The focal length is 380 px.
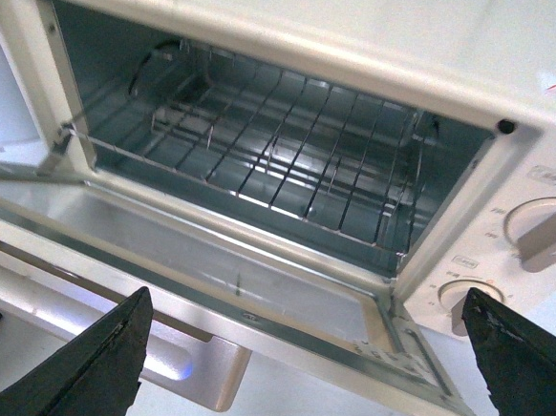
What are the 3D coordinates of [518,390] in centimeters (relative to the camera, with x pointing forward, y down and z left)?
(8.1, 3.9, -5.1)

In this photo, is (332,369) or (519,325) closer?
(519,325)

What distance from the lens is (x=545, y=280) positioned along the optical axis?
0.210 m

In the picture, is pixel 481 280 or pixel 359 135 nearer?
pixel 481 280

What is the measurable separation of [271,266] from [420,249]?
0.113 meters

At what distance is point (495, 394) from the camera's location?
0.088 metres

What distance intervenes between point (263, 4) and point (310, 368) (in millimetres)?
169

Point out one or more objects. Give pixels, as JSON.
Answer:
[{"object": "long bar handle", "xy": [70, 303]}, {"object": "wire rack", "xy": [279, 160]}]

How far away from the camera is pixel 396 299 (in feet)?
0.894

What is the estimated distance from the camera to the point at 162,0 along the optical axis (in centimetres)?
17.8

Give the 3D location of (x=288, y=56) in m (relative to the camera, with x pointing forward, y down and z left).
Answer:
(0.172, -0.068, -0.005)

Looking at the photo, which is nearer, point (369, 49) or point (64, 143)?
point (369, 49)

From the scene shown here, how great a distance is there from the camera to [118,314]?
84mm

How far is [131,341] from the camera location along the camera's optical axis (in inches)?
3.35

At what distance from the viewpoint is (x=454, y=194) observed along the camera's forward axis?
0.198 metres

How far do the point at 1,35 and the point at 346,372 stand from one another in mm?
268

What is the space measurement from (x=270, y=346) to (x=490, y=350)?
0.081 metres

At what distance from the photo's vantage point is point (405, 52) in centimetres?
17.3
